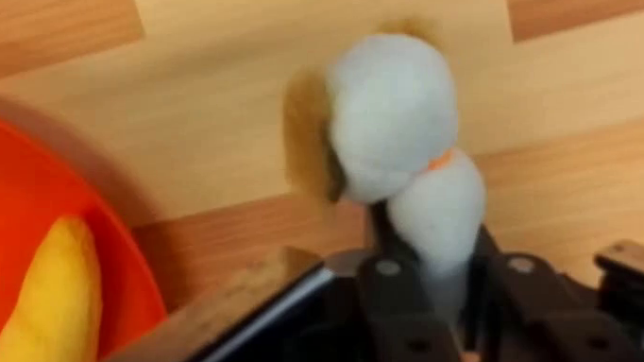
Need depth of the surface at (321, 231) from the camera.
That's 9.2 inches.
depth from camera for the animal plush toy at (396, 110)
The camera is 5.5 inches from the animal plush toy at (396, 110).
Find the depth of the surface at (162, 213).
About 9.3 inches from the camera.
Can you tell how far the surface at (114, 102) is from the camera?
8.8 inches or so.
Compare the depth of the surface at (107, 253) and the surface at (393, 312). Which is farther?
The surface at (107, 253) is farther.
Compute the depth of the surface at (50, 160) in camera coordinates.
Maybe 8.9 inches.
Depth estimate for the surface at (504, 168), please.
8.7 inches from the camera.
